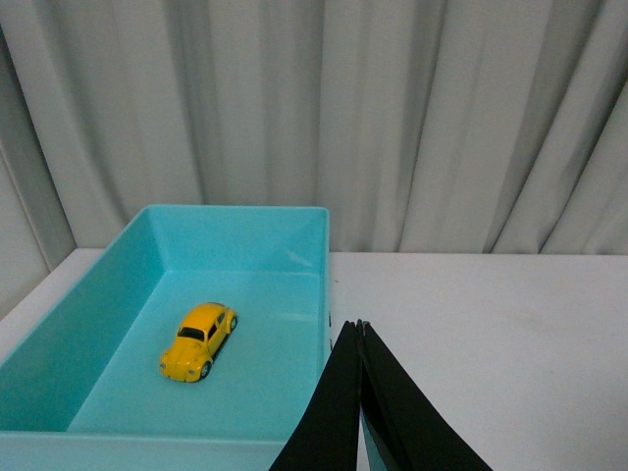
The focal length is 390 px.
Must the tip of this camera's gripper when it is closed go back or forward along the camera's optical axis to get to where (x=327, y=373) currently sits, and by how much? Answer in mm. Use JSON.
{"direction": "back", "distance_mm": 24}

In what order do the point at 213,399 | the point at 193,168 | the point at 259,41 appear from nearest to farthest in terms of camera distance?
the point at 213,399
the point at 259,41
the point at 193,168

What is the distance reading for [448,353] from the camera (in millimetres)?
442

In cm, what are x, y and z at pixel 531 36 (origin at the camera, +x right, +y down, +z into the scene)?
(23.9, -22.4, 42.5)

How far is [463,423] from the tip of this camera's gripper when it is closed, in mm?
336

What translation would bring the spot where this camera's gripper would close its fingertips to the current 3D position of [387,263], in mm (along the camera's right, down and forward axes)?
(100, 12, 483)

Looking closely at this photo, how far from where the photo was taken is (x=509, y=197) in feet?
1.832

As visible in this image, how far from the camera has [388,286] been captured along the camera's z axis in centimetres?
53.9

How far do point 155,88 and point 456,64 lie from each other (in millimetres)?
352

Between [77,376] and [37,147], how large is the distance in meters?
0.343

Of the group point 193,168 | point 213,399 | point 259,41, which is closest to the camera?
point 213,399

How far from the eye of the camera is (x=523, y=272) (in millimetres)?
573

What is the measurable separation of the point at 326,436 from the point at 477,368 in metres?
0.418

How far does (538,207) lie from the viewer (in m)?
0.556

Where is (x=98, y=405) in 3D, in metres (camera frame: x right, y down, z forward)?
(-0.204, 0.156, 0.368)

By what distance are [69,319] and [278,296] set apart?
9.30 inches

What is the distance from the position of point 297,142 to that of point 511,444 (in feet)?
1.339

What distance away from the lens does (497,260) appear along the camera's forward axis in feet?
1.963

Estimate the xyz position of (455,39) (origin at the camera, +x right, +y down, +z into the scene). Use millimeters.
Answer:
(157, -223, 429)

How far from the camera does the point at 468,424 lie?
370 mm

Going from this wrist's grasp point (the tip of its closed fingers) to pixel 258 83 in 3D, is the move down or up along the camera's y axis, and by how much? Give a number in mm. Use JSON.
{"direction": "up", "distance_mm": 209}

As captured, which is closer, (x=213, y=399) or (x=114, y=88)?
(x=213, y=399)

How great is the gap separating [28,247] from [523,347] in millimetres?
644

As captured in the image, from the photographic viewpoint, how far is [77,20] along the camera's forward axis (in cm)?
44.4

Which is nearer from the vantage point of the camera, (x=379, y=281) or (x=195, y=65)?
(x=195, y=65)

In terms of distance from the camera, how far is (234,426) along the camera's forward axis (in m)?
0.352
